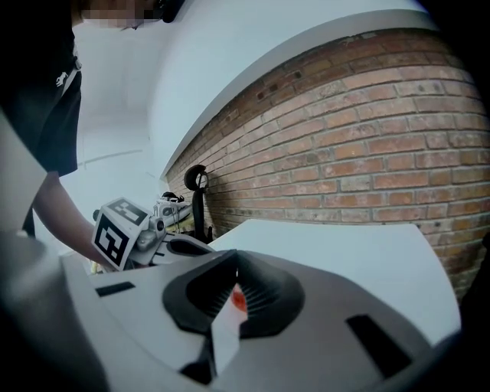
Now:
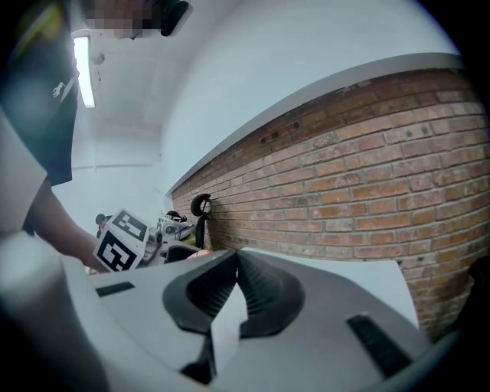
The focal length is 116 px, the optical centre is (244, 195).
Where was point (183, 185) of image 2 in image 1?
[176, 164]
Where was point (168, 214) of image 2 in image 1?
[164, 196]
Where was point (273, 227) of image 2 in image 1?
[279, 192]
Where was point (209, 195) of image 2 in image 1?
[204, 167]
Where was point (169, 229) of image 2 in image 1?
[167, 211]
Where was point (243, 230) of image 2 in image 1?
[244, 200]
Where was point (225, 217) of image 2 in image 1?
[224, 189]
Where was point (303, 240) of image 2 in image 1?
[315, 203]
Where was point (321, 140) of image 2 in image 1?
[327, 89]
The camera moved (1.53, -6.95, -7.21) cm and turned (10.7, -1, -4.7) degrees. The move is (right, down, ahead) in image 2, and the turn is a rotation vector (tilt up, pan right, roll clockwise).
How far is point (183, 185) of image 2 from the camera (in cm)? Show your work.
Match in image 1: (176, 164)
Lens distortion: too large to triangulate
Estimated depth ≈ 150.1 cm
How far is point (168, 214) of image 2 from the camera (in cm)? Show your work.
Match in image 1: (164, 196)
Lens distortion: too large to triangulate
Estimated depth ≈ 113.2 cm
